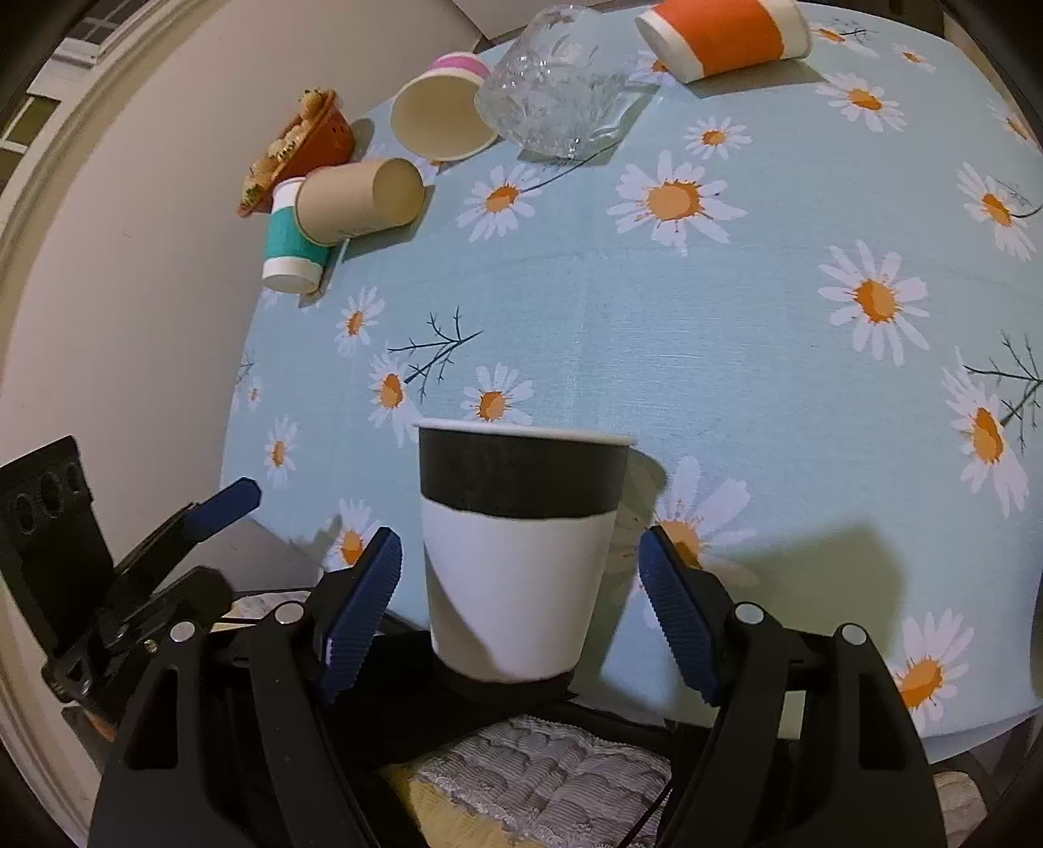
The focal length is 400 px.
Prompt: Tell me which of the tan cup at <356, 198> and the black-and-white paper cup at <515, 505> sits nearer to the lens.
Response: The black-and-white paper cup.

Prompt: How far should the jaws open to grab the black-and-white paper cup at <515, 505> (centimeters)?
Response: 5.5 centimeters.

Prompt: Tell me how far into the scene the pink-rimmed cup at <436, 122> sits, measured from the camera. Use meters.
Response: 0.205 meters.

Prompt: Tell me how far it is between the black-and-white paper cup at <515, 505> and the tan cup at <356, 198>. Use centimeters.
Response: 23.6 centimeters.

